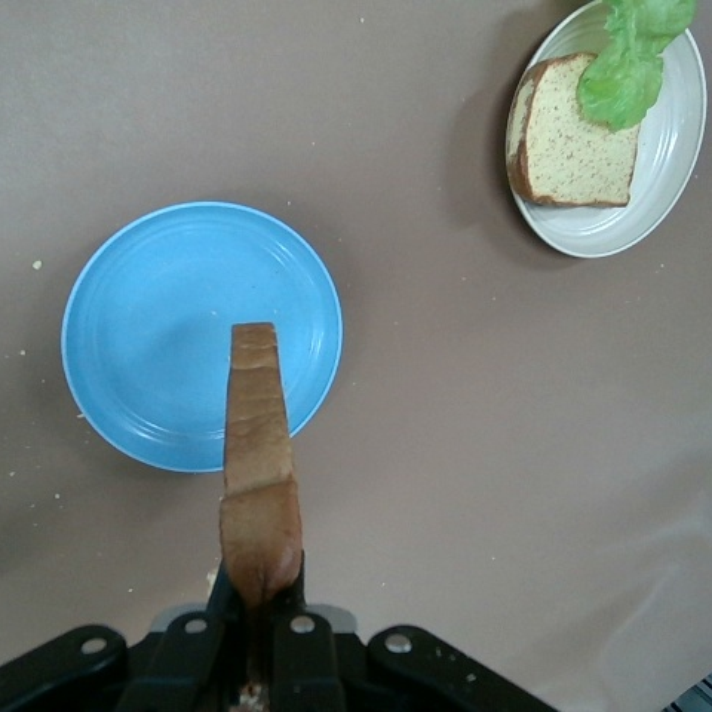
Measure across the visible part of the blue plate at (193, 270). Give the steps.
True size ≈ 19.8 cm
Opposite edges: (73, 393), (328, 273)
Apparent size = √((328 - 73)² + (393 - 273)²) = 282 px
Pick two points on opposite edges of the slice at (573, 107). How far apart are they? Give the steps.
True size ≈ 11.1 cm
Opposite edges: (573, 54), (573, 205)
Apparent size = 205 - 54 = 151 px
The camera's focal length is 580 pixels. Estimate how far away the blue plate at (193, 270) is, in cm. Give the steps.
Distance from the camera = focal length × true size / apparent size = 580 × 19.8 / 282 = 40.7 cm
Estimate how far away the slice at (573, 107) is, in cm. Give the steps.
Distance from the camera = focal length × true size / apparent size = 580 × 11.1 / 151 = 42.6 cm
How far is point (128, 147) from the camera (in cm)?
37.7
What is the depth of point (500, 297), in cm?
50.9
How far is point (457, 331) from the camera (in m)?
0.504
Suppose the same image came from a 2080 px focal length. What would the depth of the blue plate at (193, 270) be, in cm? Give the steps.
Distance from the camera = focal length × true size / apparent size = 2080 × 19.8 / 282 = 146.0 cm
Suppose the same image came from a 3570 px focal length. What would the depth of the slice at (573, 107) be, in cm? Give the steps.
Distance from the camera = focal length × true size / apparent size = 3570 × 11.1 / 151 = 262.4 cm
